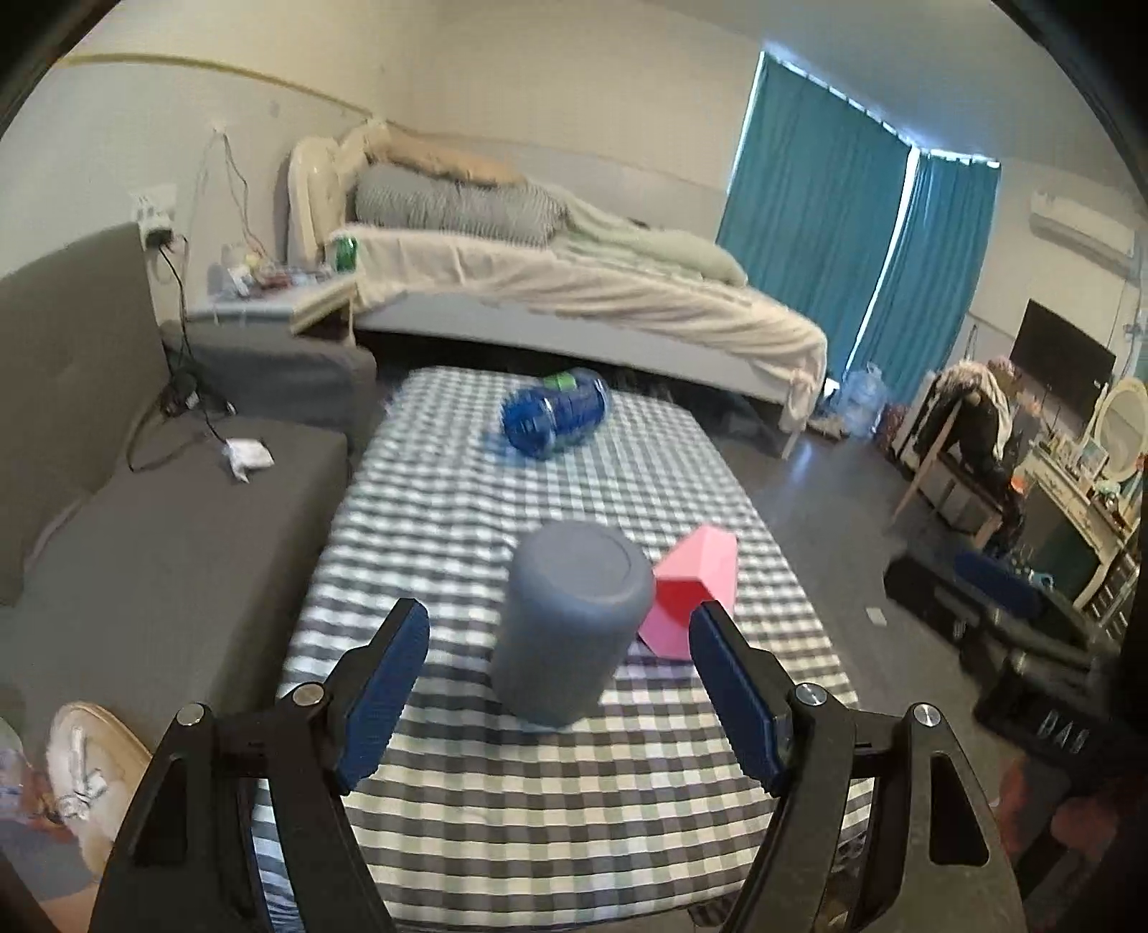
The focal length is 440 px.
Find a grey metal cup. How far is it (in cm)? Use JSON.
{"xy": [580, 588], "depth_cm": 17.8}
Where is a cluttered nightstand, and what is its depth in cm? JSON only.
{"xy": [316, 306], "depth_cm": 97.6}
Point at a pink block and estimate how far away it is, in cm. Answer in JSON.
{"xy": [699, 571], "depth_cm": 25.0}
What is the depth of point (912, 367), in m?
2.516
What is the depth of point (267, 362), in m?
0.696
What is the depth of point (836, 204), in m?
2.275
